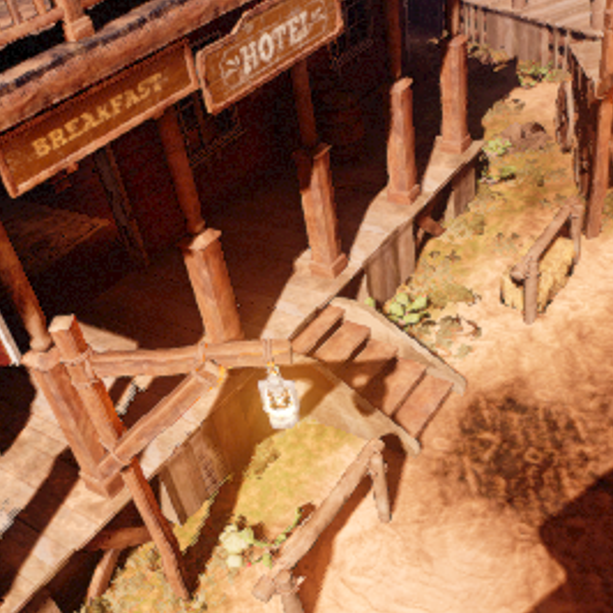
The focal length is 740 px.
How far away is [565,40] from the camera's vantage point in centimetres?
1579

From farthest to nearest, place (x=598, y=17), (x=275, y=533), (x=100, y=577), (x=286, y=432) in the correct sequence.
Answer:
(x=598, y=17) > (x=286, y=432) > (x=275, y=533) > (x=100, y=577)

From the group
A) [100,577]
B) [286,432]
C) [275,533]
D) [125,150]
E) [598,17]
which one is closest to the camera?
[100,577]

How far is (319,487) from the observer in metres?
7.94

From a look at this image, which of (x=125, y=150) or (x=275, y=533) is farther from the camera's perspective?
(x=125, y=150)

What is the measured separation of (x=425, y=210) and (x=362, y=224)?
1283 millimetres

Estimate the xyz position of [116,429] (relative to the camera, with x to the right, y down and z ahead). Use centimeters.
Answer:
(-149, 98, 564)

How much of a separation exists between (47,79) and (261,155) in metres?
7.34

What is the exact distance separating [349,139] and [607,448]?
6241 millimetres

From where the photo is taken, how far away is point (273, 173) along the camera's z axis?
1222 cm

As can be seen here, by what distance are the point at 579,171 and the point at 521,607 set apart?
7.78 meters

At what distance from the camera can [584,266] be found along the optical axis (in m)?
10.5

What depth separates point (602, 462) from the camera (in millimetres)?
7667

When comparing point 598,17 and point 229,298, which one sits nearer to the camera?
point 229,298

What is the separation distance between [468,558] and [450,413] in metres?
2.00

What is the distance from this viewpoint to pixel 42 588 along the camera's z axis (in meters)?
6.39

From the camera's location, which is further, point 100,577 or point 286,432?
point 286,432

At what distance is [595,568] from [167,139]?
5.52 m

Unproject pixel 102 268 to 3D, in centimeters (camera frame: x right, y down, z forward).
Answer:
(-296, -50, 1062)

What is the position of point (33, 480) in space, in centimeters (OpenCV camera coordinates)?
(-278, 179, 727)

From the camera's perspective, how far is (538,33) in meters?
16.5

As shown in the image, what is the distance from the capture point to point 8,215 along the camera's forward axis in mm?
12547

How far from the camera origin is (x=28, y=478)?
287 inches
